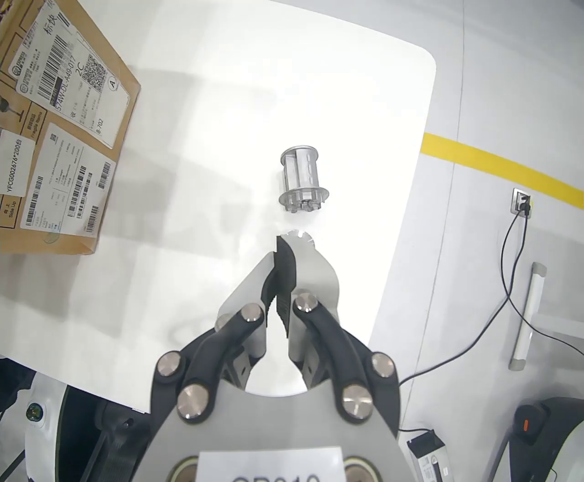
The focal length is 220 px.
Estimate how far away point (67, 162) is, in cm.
20.7
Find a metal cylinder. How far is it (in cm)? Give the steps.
Location: (303, 193)
Edge pixels: (299, 146), (305, 210)
Size in the image = √((305 − 299)² + (210 − 146)²) = 64 px
Physical size ≈ 7.3 cm
Depth = focal length × physical size / size in the image = 220 × 7.3 / 64 = 25.1 cm
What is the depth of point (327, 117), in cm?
29.1
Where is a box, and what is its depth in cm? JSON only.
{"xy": [65, 111], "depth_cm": 18.8}
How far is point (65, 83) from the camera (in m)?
0.178
